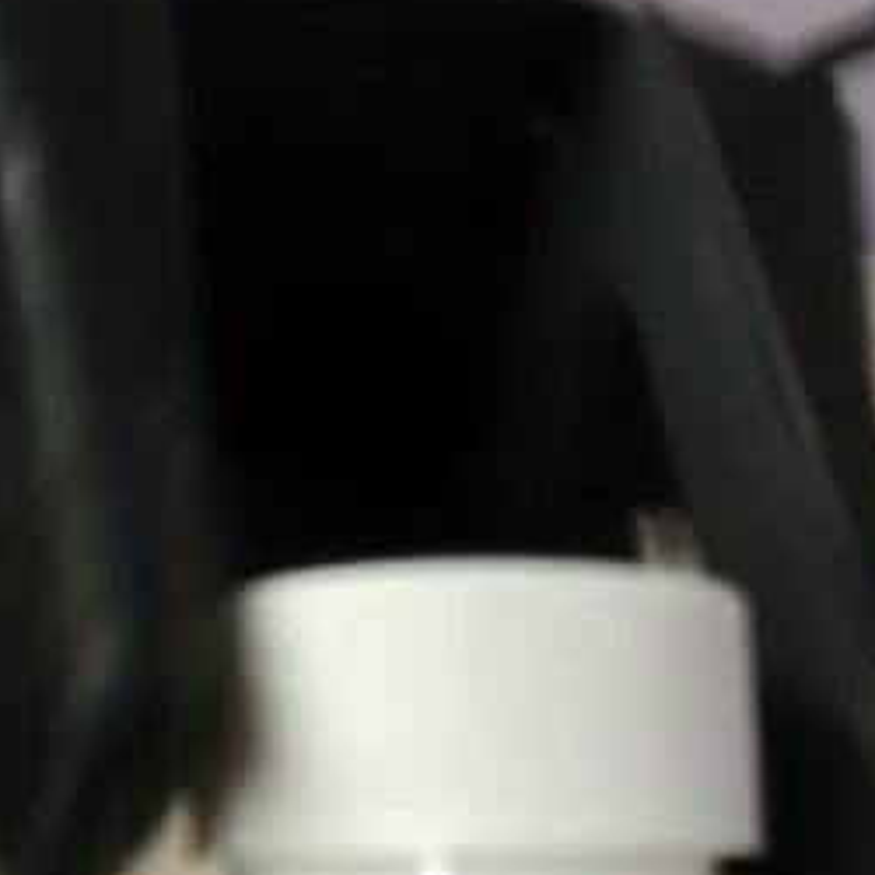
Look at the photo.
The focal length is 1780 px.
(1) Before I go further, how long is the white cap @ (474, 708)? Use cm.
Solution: 2.3 cm
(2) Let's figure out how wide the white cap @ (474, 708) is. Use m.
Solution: 0.013 m
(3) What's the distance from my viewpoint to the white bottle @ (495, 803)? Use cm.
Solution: 7.3 cm
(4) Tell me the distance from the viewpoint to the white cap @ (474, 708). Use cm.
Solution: 7.4 cm
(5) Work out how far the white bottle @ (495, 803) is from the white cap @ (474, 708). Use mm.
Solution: 4 mm
